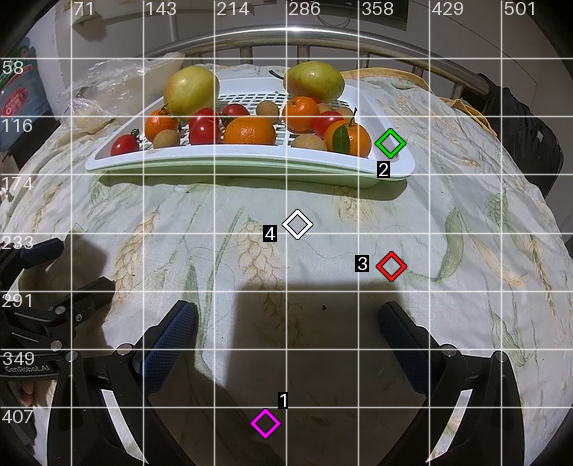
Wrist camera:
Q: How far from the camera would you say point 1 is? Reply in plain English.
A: It's 2.9 in away.
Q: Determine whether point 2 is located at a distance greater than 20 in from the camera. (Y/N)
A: N
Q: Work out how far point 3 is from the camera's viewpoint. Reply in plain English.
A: About 4.8 in from the camera.
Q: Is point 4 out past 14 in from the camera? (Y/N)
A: N
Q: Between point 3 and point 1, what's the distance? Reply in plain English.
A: ~4.3 in
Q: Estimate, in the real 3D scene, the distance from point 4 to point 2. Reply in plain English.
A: Estimated: 4.3 in.
